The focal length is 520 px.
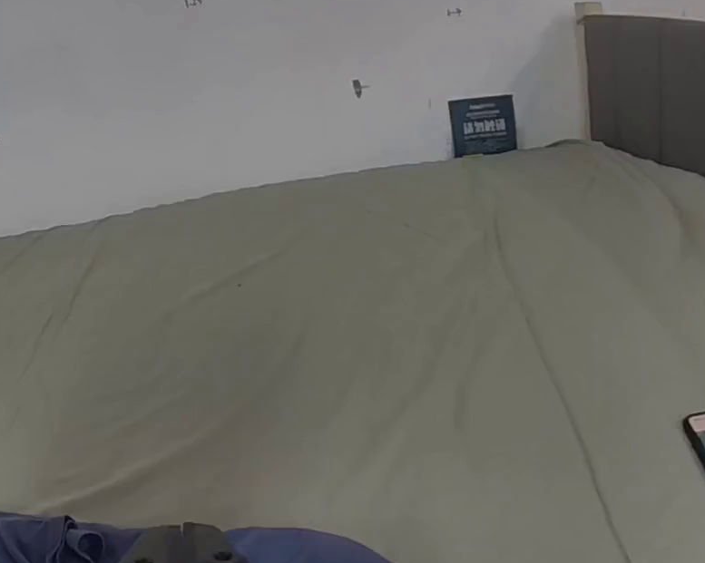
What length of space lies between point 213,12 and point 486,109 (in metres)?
0.70

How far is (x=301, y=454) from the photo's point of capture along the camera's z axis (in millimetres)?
421

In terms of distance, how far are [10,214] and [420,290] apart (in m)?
1.20

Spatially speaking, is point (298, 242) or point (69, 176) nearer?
point (298, 242)

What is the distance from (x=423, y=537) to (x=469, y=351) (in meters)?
0.22

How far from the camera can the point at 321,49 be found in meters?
1.17

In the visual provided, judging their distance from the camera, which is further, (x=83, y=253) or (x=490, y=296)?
(x=83, y=253)

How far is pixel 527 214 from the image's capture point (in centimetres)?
81.7

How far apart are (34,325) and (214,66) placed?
78.1 centimetres

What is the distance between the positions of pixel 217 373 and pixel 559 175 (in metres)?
0.77

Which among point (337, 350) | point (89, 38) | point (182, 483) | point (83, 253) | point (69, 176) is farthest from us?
point (69, 176)

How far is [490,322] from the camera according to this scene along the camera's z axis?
572 mm

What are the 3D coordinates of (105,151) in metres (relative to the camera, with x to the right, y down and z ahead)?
(-0.616, -0.348, 1.192)

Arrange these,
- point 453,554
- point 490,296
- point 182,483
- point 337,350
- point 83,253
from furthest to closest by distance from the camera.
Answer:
point 83,253
point 490,296
point 337,350
point 182,483
point 453,554

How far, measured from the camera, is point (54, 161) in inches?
46.46

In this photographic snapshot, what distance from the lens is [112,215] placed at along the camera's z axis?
1141 millimetres

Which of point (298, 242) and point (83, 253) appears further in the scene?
point (83, 253)

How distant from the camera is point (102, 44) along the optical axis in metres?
1.08

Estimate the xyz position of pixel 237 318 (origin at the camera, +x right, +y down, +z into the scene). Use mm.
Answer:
(-142, 46, 626)

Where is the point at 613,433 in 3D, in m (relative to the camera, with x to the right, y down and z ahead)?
(0.236, 0.123, 0.414)

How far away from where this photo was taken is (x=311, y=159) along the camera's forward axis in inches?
50.23

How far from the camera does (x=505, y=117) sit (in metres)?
1.28

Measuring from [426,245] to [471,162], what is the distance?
1.568ft
